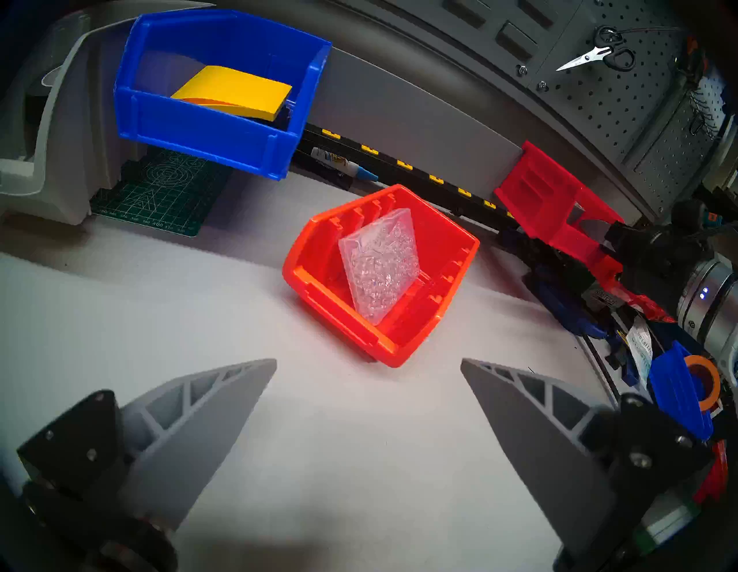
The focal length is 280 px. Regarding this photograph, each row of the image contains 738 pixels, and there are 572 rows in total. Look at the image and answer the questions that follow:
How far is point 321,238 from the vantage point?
0.196 meters

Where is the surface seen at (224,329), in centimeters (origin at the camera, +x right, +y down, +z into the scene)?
(-9.6, 2.8, 18.1)

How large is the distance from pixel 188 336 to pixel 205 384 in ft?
0.366

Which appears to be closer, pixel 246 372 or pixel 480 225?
pixel 246 372

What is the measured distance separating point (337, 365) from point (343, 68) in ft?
0.927

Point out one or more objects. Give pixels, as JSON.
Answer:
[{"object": "orange-red bin", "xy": [452, 255]}]

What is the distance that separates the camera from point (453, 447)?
0.192 m

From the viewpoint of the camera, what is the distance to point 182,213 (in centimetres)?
23.1

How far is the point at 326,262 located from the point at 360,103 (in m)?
0.192

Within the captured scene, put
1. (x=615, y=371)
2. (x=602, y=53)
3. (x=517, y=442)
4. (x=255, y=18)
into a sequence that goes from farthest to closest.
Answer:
(x=615, y=371), (x=602, y=53), (x=255, y=18), (x=517, y=442)

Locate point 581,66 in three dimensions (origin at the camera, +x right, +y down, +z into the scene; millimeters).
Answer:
(272, -283, 278)

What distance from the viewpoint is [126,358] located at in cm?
14.0

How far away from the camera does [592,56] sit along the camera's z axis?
0.246m

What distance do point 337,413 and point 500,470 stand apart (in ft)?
0.442

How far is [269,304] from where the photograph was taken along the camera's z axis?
210 mm

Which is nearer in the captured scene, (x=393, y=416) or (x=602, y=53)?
(x=393, y=416)

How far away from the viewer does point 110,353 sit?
0.450 ft

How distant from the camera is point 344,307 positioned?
187 mm
